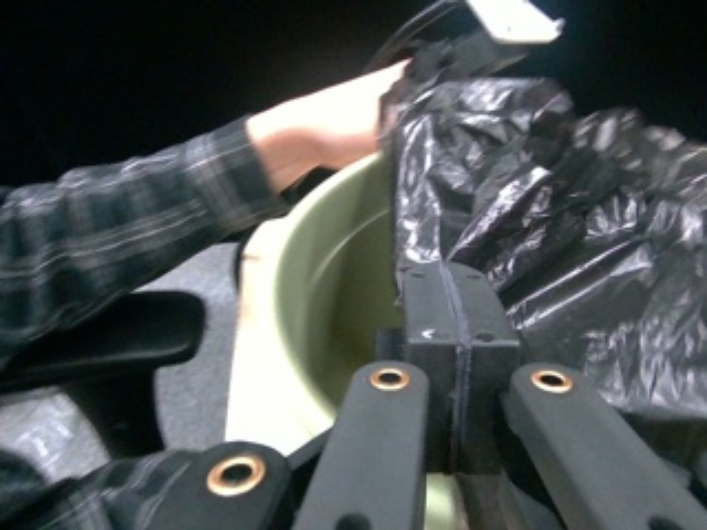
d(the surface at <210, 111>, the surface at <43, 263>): 0.809 metres
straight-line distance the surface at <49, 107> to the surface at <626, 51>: 1.336 metres
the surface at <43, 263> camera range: 0.386 metres
